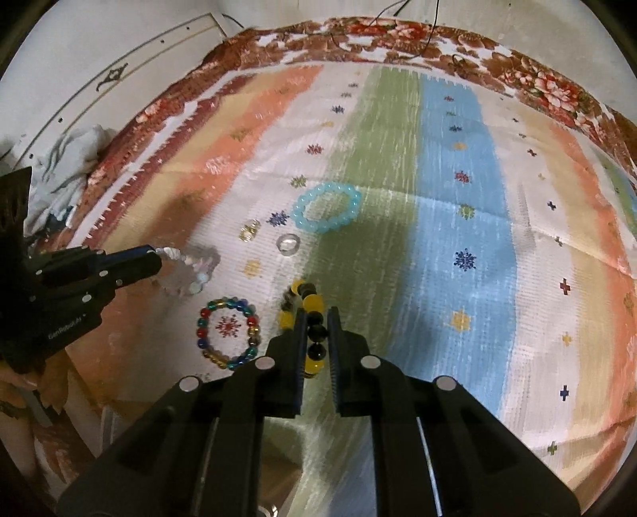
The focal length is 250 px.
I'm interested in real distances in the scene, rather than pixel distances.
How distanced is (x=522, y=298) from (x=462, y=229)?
94 millimetres

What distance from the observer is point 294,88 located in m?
0.41

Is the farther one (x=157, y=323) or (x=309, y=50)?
(x=309, y=50)

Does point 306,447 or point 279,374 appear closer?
point 279,374

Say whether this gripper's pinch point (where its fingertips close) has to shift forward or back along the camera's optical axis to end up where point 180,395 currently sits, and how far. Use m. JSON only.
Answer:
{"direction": "back", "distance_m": 0.071}

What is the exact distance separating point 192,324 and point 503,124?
552 millimetres

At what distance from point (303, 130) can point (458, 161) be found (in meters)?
0.22

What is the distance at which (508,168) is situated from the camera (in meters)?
0.25

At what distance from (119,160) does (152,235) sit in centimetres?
34.1

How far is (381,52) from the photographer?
48.5 centimetres

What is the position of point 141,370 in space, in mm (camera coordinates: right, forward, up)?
(-179, 179, -115)

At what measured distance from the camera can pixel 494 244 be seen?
0.661ft

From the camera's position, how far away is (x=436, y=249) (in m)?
0.21

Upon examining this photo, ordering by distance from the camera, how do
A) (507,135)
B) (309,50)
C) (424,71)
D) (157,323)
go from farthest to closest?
1. (309,50)
2. (424,71)
3. (507,135)
4. (157,323)

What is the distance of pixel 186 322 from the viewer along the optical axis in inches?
7.98

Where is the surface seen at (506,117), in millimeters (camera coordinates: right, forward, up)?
(362, 307, 269)

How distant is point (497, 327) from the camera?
16.5 cm

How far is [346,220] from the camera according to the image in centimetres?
23.8

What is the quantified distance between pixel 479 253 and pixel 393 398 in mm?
199

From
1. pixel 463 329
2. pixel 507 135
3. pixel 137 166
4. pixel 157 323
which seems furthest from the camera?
pixel 137 166

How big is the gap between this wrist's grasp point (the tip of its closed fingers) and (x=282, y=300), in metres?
0.08

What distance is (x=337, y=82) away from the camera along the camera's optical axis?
400 mm

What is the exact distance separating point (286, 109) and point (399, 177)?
0.24 m

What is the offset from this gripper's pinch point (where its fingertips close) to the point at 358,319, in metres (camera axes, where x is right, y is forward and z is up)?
(0.031, 0.062, -0.013)

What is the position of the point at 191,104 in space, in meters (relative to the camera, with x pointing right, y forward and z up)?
(-0.319, 0.464, 0.383)

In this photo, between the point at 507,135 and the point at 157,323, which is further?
the point at 507,135

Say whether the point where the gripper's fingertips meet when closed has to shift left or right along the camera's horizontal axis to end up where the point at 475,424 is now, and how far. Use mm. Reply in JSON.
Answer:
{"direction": "right", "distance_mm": 44}
